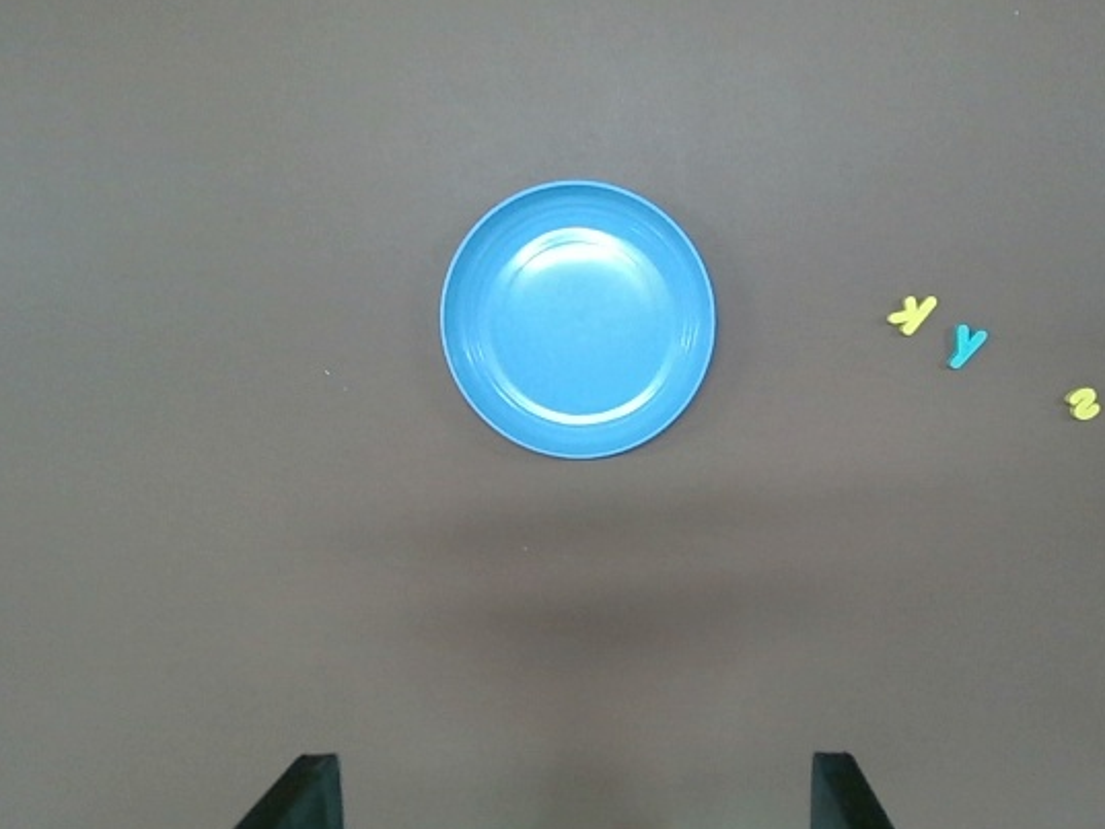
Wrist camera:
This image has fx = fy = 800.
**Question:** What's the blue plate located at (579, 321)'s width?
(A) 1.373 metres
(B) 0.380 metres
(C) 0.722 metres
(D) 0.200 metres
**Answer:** D

